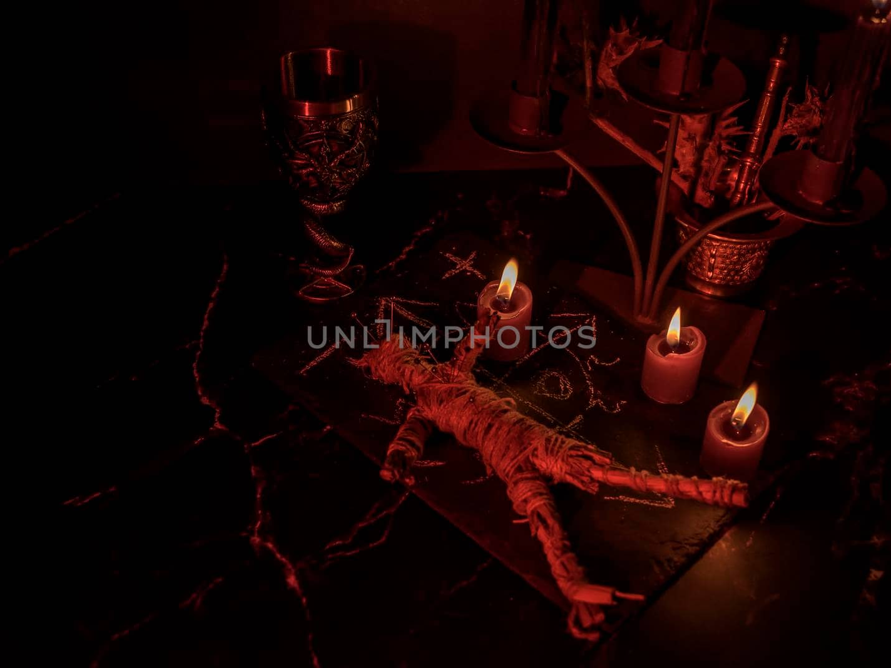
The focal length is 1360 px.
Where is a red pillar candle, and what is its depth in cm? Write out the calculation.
Pixel: (509, 315)
Opposite edges: (505, 361), (509, 260)
Size in pixels = sqrt((509 - 505)**2 + (361 - 260)**2) = 101 px
Real size ~ 6.7 cm
Depth = focal length * real size / size in pixels = 1360 * 6.7 / 101 = 90.2 cm
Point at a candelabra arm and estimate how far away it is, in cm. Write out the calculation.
Pixel: (661, 214)
Opposite edges: (642, 314), (677, 114)
Size in pixels = sqrt((677 - 642)**2 + (314 - 114)**2) = 203 px
Real size ~ 13.3 cm
Depth = focal length * real size / size in pixels = 1360 * 13.3 / 203 = 89.1 cm
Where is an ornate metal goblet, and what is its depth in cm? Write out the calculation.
Pixel: (322, 148)
Opposite edges: (316, 50), (328, 300)
Size in pixels = sqrt((328 - 316)**2 + (300 - 50)**2) = 250 px
Real size ~ 17.1 cm
Depth = focal length * real size / size in pixels = 1360 * 17.1 / 250 = 93.0 cm
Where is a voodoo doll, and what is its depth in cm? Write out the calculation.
Pixel: (520, 459)
Opposite edges: (370, 351), (641, 597)
Size in pixels = sqrt((641 - 370)**2 + (597 - 351)**2) = 366 px
Real size ~ 21.8 cm
Depth = focal length * real size / size in pixels = 1360 * 21.8 / 366 = 81.0 cm
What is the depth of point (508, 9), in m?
1.015
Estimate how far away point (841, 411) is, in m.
0.885
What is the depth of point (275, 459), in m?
0.856
